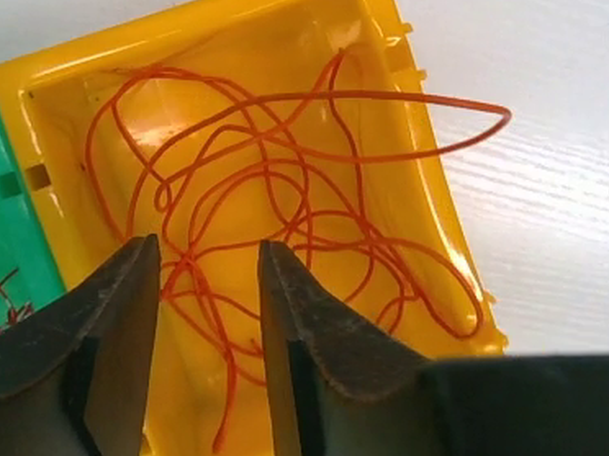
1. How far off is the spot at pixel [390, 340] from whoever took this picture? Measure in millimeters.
90 mm
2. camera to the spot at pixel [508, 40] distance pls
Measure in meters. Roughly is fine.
0.27 m
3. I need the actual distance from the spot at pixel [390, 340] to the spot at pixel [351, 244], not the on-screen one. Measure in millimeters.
176 mm
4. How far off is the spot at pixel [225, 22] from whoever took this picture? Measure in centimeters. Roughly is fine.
18 cm
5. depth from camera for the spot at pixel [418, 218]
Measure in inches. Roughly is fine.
8 in
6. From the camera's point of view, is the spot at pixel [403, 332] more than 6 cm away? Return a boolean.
true
